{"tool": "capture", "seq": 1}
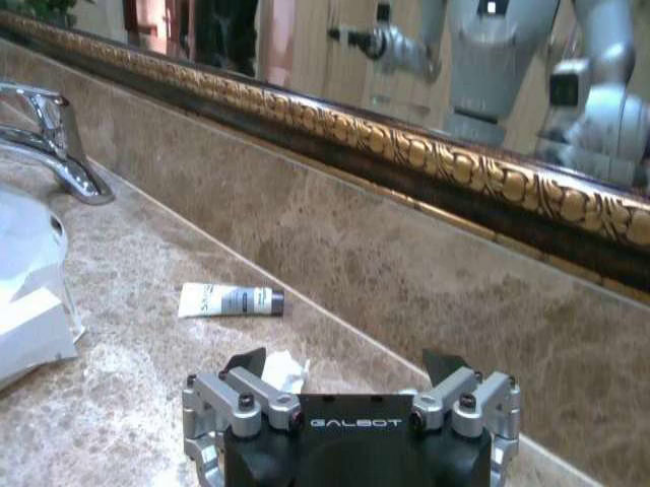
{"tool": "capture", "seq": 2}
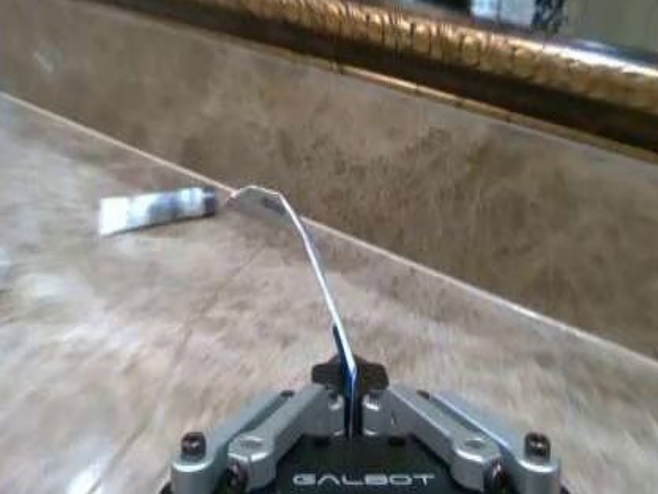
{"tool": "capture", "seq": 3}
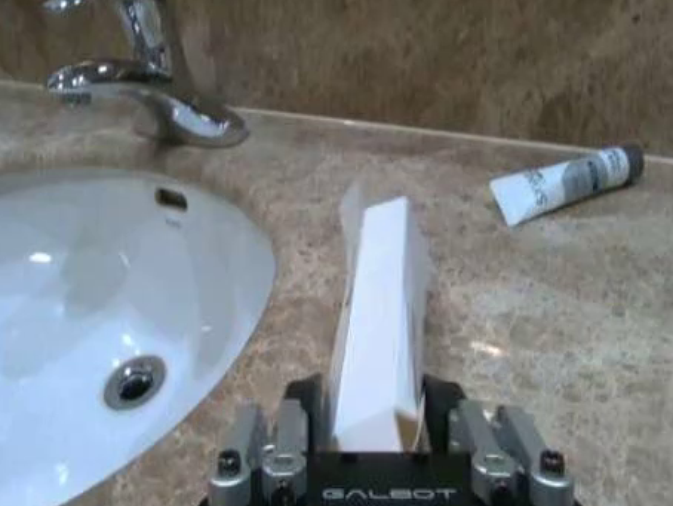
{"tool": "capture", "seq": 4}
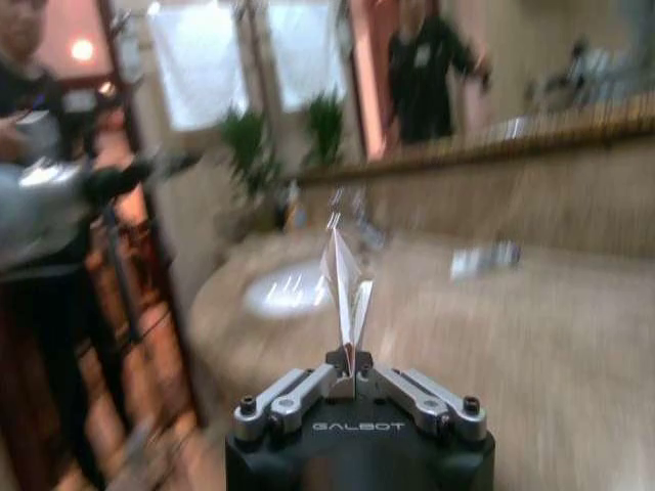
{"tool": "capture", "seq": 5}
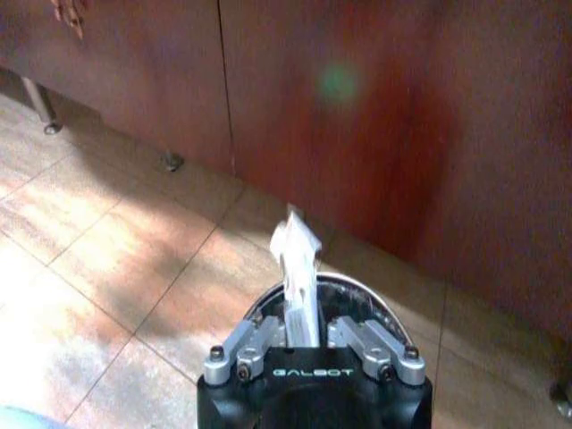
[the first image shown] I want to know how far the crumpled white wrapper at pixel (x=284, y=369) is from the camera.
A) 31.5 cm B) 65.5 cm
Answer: A)
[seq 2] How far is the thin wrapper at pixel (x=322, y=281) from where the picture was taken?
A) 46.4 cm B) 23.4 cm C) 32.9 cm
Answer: A)
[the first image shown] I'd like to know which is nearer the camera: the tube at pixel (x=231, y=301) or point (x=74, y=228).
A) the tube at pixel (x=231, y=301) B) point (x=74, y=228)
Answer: A)
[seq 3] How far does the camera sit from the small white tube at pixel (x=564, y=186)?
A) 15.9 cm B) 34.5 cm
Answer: B)
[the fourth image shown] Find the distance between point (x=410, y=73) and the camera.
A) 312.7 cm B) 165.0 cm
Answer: B)
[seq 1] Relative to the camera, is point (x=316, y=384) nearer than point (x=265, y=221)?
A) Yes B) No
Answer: A)
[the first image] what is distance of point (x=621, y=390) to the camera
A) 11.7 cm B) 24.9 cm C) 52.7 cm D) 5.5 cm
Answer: B)
